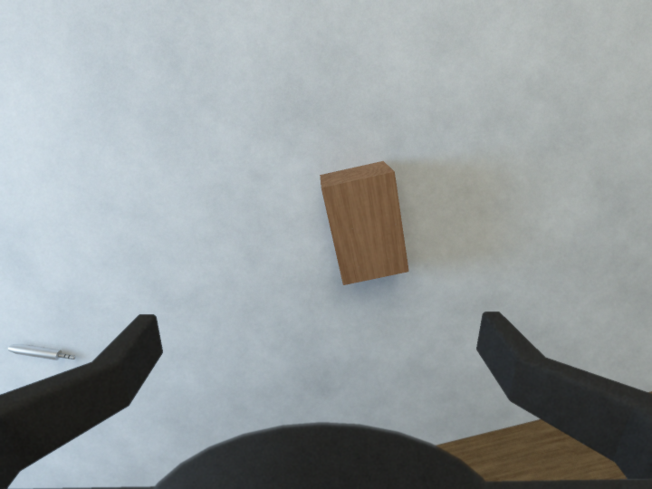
Distance of the block located at (365, 222) from the lens? Roughly is fine. Tell me briefly.
The distance from the camera to the block located at (365, 222) is 25 centimeters.

Distance of the plug located at (38, 351) from the lens? Roughly is fine. Tell me briefly.
The distance from the camera to the plug located at (38, 351) is 32 centimeters.

Distance of the spot at (185, 93) from the lens? Roughly is fine. Tell me briefly.
The distance from the camera to the spot at (185, 93) is 26 centimeters.

Distance of the spot at (294, 112) from the lens? Roughly is fine. Tell me briefly.
The distance from the camera to the spot at (294, 112) is 26 centimeters.

Distance of the spot at (124, 37) from the lens? Roughly is fine. Tell me briefly.
The distance from the camera to the spot at (124, 37) is 24 centimeters.

Distance of the spot at (253, 414) from the lens? Roughly is fine. Tell me briefly.
The distance from the camera to the spot at (253, 414) is 37 centimeters.

the depth at the spot at (563, 119)? Roughly is fine. Tell me briefly.
The camera is separated from the spot at (563, 119) by 27 centimeters.

please estimate depth for the spot at (513, 202)
Roughly is fine. Tell me briefly.
The estimated depth of the spot at (513, 202) from the camera is 30 centimeters.

